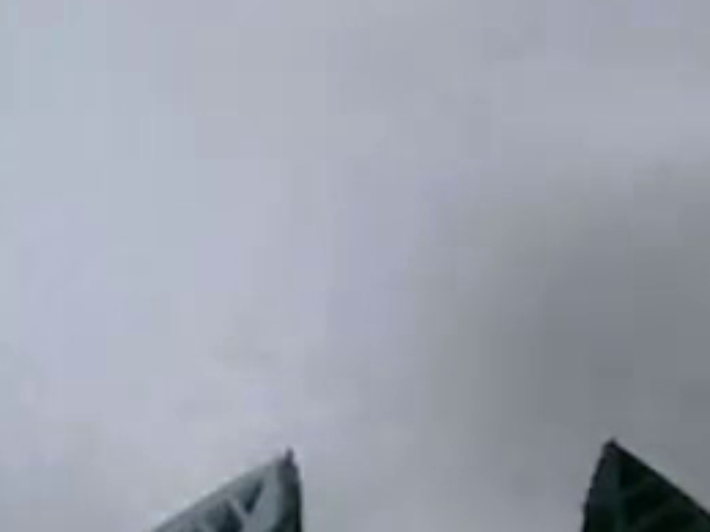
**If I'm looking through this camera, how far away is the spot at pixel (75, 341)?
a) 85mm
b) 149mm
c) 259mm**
c

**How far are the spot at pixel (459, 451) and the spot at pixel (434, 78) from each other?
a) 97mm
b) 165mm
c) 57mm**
a

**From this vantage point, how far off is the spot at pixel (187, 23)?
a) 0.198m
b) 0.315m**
b

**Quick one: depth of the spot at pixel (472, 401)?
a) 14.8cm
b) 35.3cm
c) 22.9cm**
c

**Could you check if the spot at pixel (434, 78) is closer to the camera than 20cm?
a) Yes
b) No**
b

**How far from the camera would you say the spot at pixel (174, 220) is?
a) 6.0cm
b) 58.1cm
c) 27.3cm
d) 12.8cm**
c

